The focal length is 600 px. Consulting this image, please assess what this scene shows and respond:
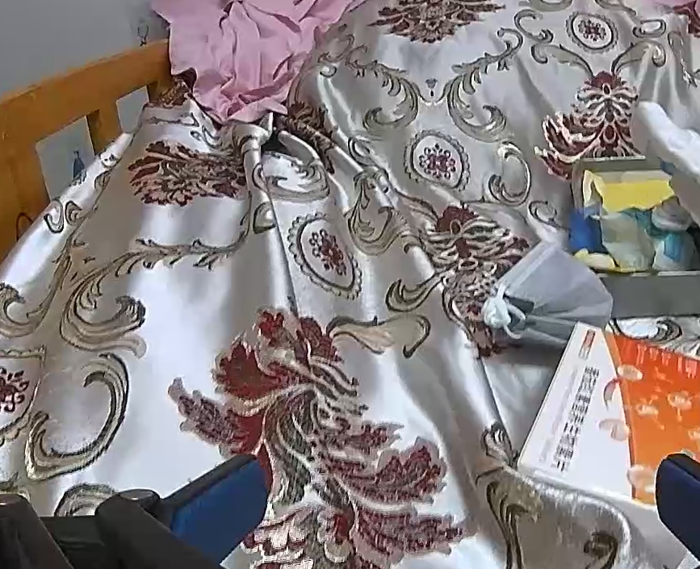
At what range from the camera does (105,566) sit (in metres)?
0.087

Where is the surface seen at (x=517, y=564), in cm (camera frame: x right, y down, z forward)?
(6.2, 10.9, 20.9)

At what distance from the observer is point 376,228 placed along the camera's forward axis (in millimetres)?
476

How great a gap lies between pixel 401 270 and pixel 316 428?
192mm

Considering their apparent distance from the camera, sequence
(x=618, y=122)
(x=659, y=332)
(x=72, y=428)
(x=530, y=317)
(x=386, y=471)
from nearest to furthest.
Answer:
(x=72, y=428)
(x=386, y=471)
(x=530, y=317)
(x=659, y=332)
(x=618, y=122)

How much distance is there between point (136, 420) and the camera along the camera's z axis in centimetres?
24.2

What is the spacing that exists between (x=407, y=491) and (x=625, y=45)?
613 millimetres

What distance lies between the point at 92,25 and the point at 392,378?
1.216 meters

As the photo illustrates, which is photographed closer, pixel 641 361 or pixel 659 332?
pixel 641 361

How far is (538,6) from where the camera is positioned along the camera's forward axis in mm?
693

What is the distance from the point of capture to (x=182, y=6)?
3.387 ft

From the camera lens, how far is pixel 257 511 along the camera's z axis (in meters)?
0.129

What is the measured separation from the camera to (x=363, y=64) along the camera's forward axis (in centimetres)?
68.1

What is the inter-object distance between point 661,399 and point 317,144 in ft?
1.452

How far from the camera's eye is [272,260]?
0.327 meters

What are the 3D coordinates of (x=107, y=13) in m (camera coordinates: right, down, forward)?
(-0.556, -0.590, 1.162)

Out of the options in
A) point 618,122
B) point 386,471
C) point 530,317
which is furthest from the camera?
point 618,122

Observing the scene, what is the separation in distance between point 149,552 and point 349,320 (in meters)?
0.298

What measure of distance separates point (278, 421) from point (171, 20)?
3.319ft

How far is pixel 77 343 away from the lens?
27.8 centimetres

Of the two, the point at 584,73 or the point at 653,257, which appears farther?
the point at 584,73

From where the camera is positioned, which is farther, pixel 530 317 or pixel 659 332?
pixel 659 332

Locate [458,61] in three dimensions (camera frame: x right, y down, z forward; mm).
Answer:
(115, -253, 643)
